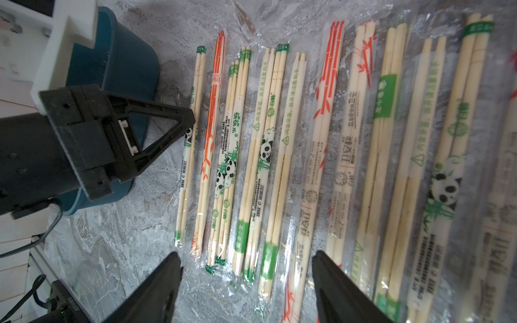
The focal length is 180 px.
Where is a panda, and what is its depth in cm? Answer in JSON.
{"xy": [446, 184], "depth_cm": 10.4}
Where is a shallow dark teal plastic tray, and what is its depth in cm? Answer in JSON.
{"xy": [121, 65], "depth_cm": 20.4}
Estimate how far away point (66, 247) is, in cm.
37.8
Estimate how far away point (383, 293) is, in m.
0.116
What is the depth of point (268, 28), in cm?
17.6
